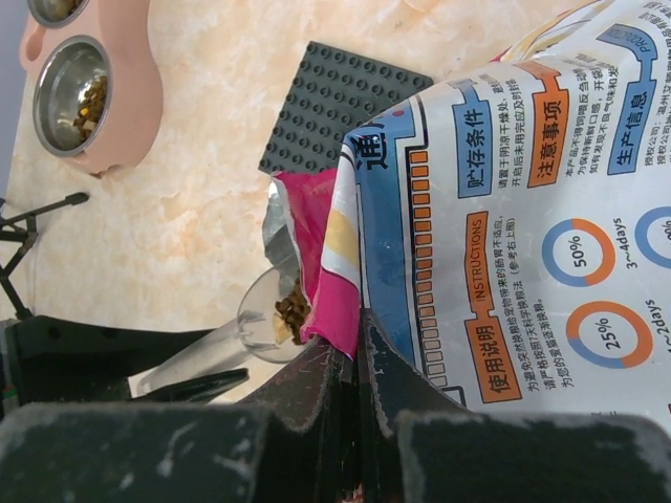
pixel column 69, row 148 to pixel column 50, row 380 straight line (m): 0.368
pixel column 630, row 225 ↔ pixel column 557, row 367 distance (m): 0.075
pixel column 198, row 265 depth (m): 0.478
